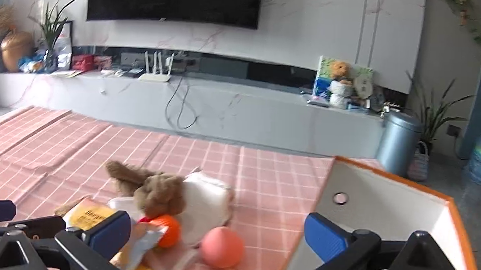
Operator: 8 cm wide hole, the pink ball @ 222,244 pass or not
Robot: Yes.
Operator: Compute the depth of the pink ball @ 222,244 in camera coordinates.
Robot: I'd say 30.0 cm.
